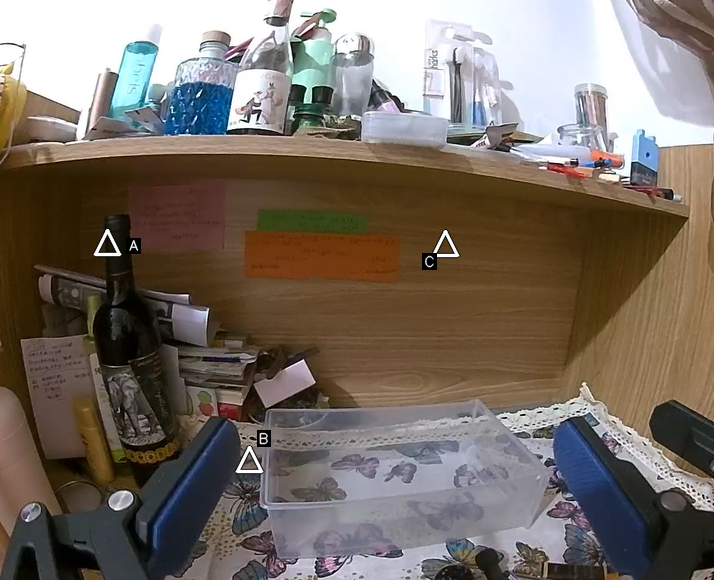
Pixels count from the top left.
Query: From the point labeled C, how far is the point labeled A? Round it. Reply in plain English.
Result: From the point labeled C to the point labeled A it is 43 centimetres.
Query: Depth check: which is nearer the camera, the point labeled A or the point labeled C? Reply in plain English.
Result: Between the point labeled A and the point labeled C, the one more in the foreground is the point labeled A.
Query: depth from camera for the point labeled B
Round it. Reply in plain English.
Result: From the lens, the point labeled B is about 40 centimetres away.
